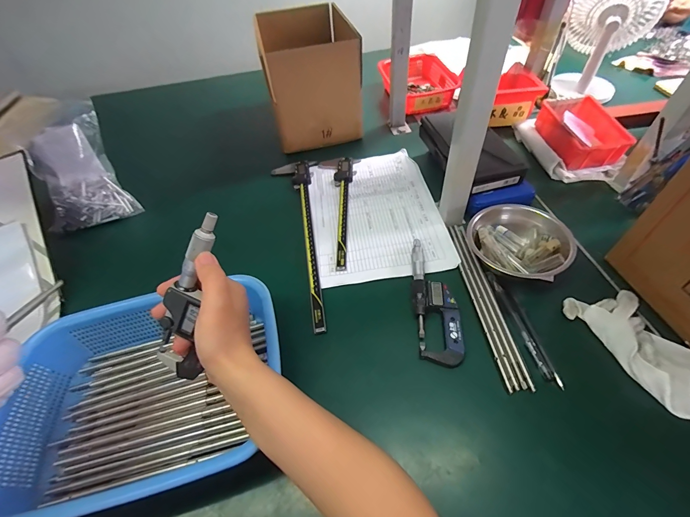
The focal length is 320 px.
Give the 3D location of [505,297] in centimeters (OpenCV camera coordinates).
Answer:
(21.0, 5.1, 42.0)

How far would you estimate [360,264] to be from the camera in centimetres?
48.3

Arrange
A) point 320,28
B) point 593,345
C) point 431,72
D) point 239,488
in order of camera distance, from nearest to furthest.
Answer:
point 239,488, point 593,345, point 320,28, point 431,72

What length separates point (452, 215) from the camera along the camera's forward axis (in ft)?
1.62

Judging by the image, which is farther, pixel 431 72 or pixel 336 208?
pixel 431 72

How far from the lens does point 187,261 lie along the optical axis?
28.0 centimetres

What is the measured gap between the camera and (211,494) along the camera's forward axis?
317 mm

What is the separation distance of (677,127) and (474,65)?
327 millimetres

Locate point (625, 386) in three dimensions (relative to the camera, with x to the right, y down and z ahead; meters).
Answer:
(0.296, 0.135, 0.340)

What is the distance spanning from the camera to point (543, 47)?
63.2cm

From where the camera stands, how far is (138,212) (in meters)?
0.59

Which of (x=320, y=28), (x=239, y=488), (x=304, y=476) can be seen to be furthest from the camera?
(x=320, y=28)

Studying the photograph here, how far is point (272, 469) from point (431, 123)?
57.2 cm

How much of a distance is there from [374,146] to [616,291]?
48.4 centimetres

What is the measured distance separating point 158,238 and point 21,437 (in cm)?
35.3

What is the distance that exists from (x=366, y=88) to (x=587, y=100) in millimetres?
583

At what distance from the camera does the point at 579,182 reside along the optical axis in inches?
21.83

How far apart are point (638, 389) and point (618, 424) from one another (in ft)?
0.15

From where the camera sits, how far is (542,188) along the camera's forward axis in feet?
1.91

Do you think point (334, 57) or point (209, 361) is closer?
point (209, 361)

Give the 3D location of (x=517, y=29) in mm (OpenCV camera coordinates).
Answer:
(345, -458, 643)

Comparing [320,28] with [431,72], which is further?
[431,72]

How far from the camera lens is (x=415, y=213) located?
536 mm
